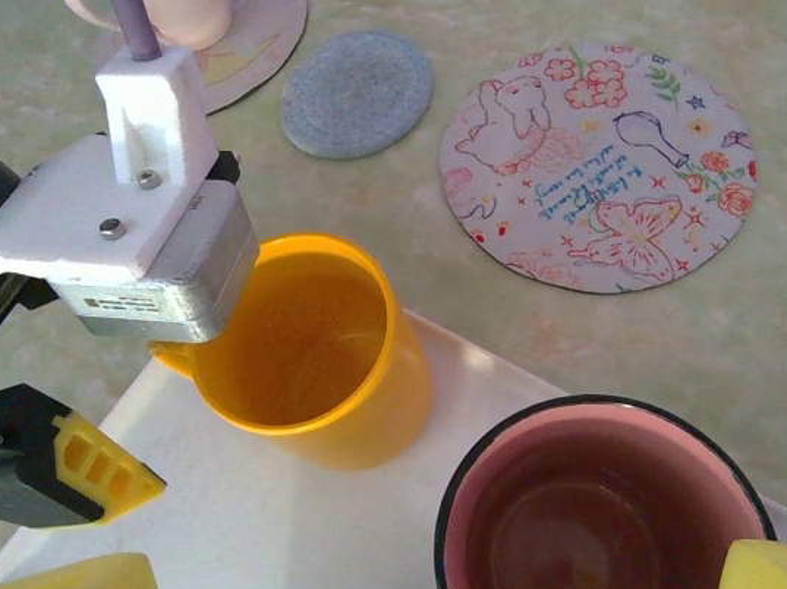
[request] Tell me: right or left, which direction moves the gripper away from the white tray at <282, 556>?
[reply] right
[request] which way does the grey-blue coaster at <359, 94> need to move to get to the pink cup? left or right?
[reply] right
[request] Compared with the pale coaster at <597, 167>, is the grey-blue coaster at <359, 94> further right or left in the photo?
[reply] left
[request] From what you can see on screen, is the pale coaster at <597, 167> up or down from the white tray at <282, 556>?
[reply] up
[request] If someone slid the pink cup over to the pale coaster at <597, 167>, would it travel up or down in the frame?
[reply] up
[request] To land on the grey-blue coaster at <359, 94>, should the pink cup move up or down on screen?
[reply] up
